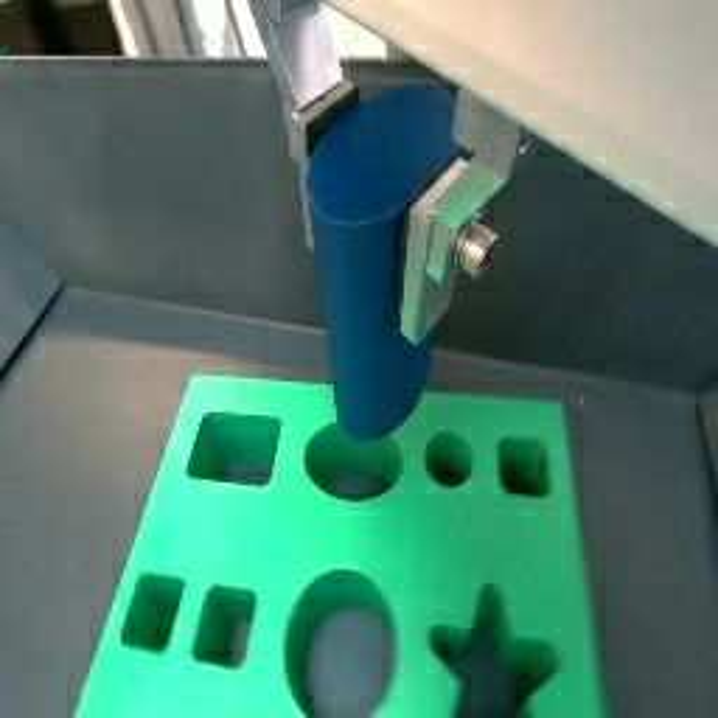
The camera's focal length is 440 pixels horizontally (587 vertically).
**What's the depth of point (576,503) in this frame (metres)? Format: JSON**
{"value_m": 0.273}

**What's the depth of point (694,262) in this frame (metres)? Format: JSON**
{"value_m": 0.256}

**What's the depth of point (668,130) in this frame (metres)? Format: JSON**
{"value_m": 0.061}

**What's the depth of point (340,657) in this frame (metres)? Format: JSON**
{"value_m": 0.242}

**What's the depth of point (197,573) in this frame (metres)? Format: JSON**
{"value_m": 0.226}

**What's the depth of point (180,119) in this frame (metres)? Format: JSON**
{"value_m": 0.309}

